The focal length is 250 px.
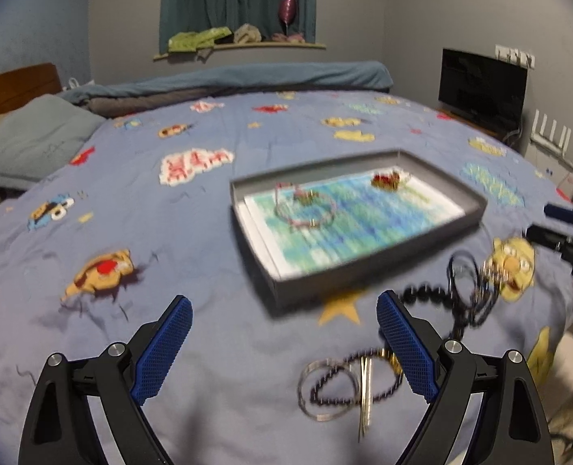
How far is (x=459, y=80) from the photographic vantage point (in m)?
1.18

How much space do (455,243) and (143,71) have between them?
2.52 meters

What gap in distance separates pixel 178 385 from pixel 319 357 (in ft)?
0.36

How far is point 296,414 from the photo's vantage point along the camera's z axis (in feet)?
0.47

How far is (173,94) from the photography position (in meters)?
0.96

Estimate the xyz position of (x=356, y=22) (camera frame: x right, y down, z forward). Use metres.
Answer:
(0.715, -2.125, 1.784)

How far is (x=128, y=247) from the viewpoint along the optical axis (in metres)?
0.27

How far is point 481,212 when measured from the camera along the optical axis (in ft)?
0.81

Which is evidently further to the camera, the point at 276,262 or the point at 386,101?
the point at 386,101

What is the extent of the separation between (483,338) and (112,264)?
0.41 meters

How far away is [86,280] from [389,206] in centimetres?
38.3

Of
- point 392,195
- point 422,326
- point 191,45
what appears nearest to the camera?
point 422,326

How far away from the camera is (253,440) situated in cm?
12.5

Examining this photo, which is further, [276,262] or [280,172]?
[280,172]

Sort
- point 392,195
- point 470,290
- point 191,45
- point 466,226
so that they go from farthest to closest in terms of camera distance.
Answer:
point 191,45 → point 392,195 → point 466,226 → point 470,290

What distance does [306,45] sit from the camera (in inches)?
75.32

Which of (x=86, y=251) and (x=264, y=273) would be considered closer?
(x=264, y=273)

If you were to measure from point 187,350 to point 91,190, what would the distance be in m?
0.41

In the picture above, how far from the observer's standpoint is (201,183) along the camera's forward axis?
380mm

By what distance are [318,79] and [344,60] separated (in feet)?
4.67

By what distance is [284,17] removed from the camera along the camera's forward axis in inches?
79.56

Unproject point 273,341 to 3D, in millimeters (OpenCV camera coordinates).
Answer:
(-10, 84, 181)

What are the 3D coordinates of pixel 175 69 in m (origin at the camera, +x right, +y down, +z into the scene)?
(-1.004, -1.465, 1.743)
